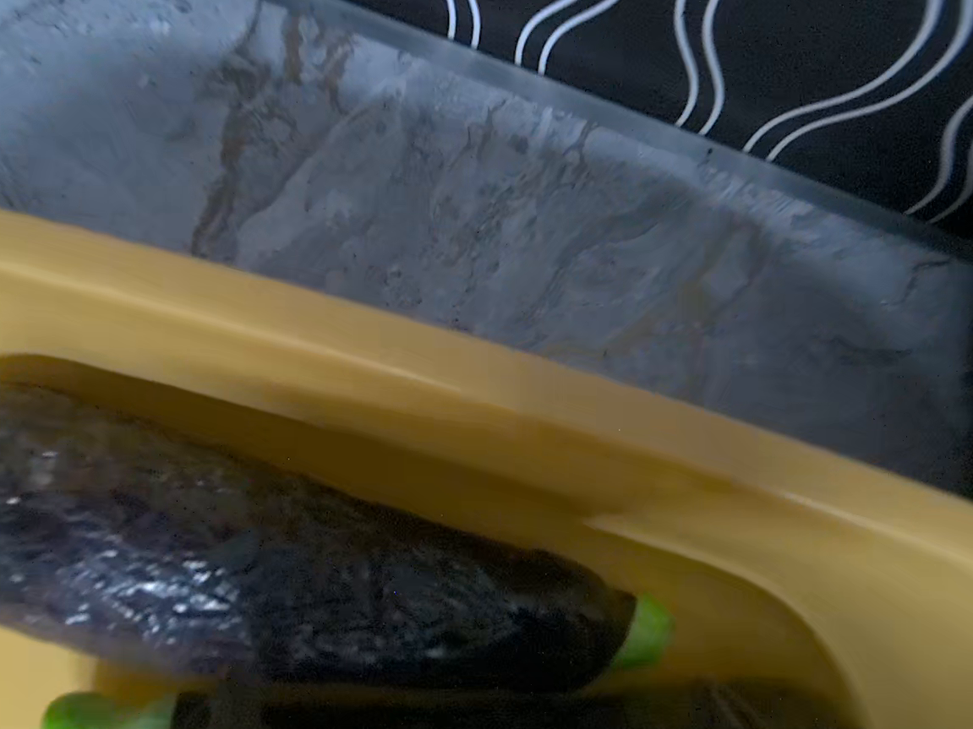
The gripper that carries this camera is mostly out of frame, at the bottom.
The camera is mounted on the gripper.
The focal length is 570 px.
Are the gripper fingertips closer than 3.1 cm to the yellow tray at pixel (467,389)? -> Nope
